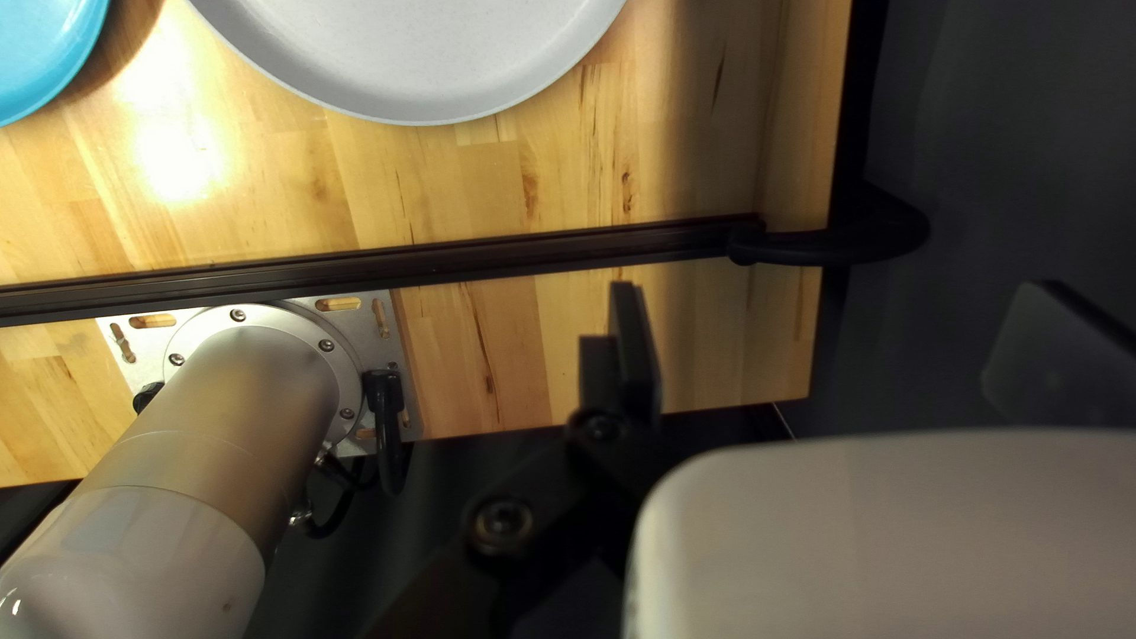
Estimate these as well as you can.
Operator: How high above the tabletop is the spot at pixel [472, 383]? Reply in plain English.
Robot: Its height is 0.0 inches.
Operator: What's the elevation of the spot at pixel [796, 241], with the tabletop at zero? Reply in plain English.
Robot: It's 1.7 inches up.
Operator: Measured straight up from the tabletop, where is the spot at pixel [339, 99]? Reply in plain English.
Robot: It's 0.8 inches up.
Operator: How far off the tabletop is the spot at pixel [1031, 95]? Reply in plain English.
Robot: It's 1.2 inches up.
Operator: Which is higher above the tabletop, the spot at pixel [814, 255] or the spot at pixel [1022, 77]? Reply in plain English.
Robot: It's the spot at pixel [814, 255].
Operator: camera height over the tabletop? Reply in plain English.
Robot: It's 14.6 inches up.
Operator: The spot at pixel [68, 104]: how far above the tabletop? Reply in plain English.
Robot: Its height is 0.0 inches.
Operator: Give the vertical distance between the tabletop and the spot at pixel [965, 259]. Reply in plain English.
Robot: Its height is 0.8 inches.
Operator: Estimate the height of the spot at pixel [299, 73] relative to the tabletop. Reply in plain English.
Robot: Its height is 0.7 inches.
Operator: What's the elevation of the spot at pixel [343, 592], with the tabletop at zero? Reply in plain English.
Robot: It's 1.2 inches up.
